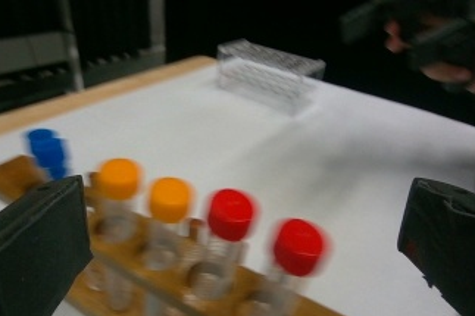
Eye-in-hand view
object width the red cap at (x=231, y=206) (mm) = 16
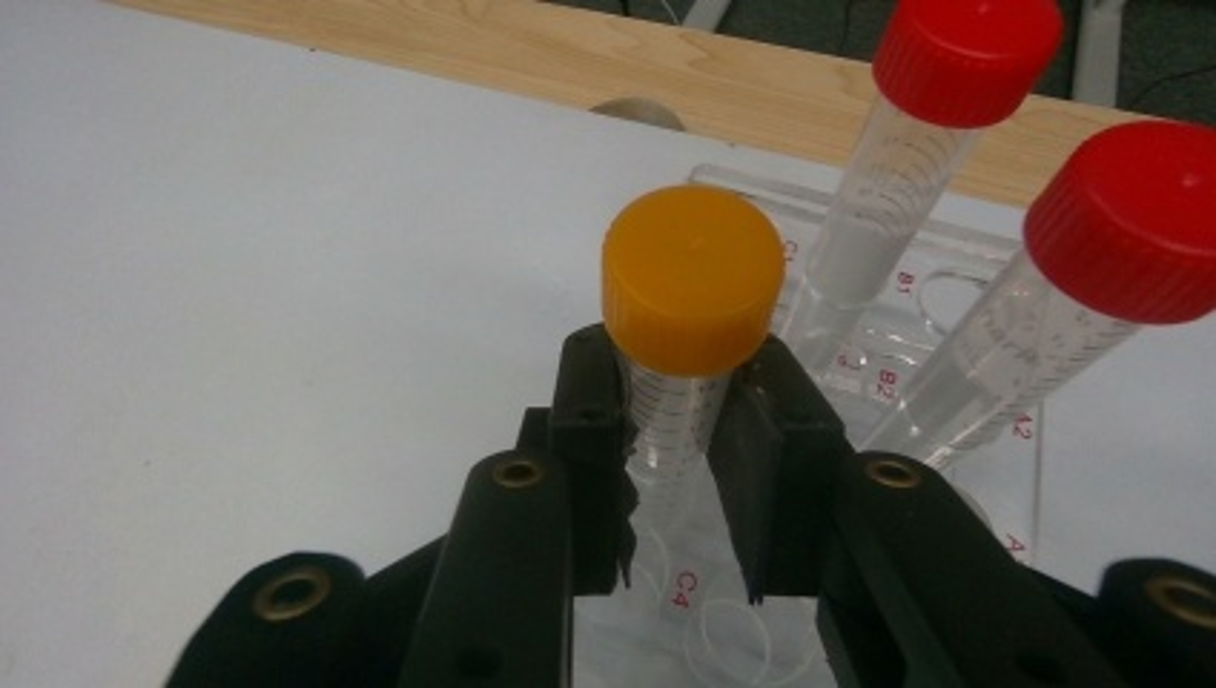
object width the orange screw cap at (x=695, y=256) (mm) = 16
